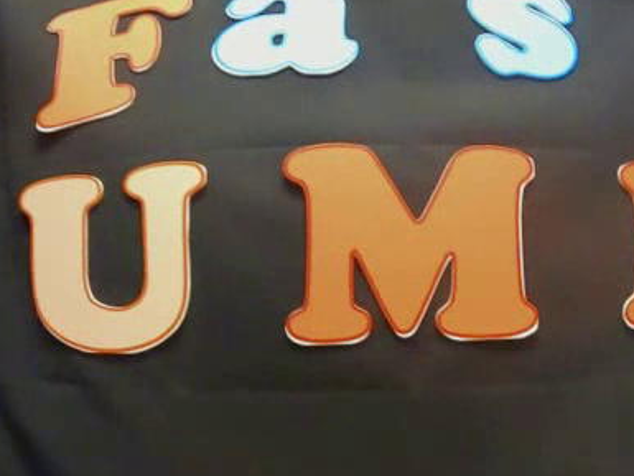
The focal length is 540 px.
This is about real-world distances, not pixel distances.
Distance from the spot at (394, 152) to the spot at (150, 438)? about 21.3 inches
Guess how far the spot at (150, 438) is from the lens. about 24.9 inches
Please tell me the depth of the spot at (595, 201) as seen from the camera. about 24.6 inches
